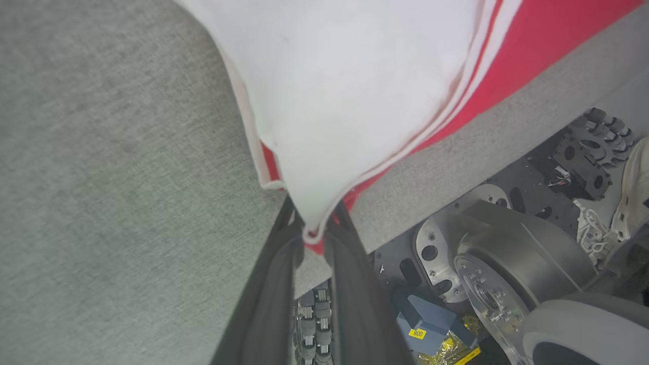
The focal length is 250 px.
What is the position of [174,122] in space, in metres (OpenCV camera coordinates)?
(-0.061, -0.020, 0.100)

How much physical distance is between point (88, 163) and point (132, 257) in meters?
0.046

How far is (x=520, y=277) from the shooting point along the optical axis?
0.275 meters

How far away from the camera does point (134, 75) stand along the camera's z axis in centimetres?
9.3

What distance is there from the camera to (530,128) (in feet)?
0.513

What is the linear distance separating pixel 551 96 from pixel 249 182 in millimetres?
189

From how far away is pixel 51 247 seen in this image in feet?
0.336

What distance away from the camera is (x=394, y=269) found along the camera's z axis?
415 mm

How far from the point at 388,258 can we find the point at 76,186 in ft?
1.311

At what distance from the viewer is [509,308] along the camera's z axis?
0.297 metres

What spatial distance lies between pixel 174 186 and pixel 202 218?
19 millimetres

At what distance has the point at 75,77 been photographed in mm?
89

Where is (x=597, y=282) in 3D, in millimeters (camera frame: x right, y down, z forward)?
(278, 113, 236)

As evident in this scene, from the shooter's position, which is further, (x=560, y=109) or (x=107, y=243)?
(x=560, y=109)

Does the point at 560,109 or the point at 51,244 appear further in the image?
the point at 560,109

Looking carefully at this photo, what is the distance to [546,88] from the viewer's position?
14.9 centimetres

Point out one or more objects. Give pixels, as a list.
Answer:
- garment [355,91]

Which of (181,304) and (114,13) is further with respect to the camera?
(181,304)
